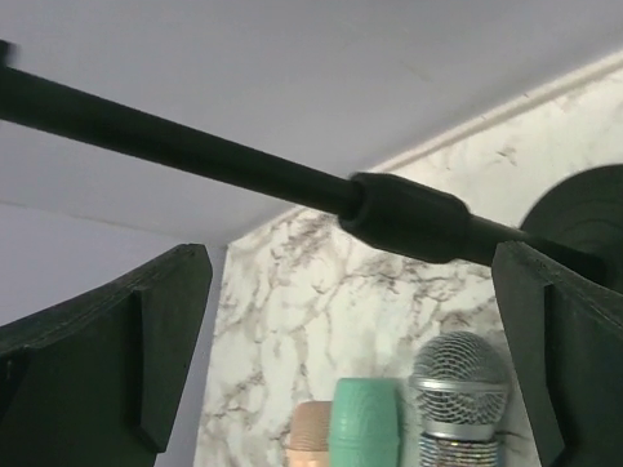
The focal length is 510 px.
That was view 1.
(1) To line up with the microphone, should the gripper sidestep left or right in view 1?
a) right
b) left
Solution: a
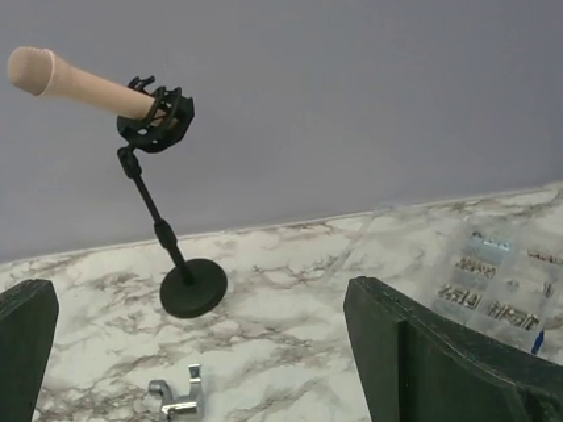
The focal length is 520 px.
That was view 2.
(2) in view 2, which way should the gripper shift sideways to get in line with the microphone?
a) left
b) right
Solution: a
